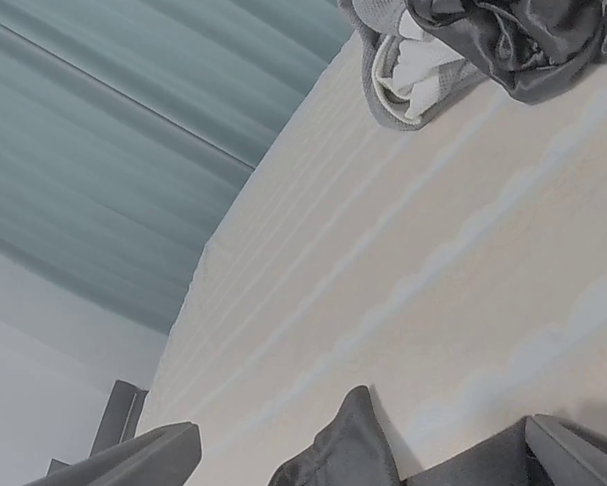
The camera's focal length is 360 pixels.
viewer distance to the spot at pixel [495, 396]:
5 in
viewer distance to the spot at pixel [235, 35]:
50 in
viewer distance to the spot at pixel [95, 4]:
47 in
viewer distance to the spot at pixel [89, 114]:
59 in
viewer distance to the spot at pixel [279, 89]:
55 in
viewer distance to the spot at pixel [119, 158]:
64 in
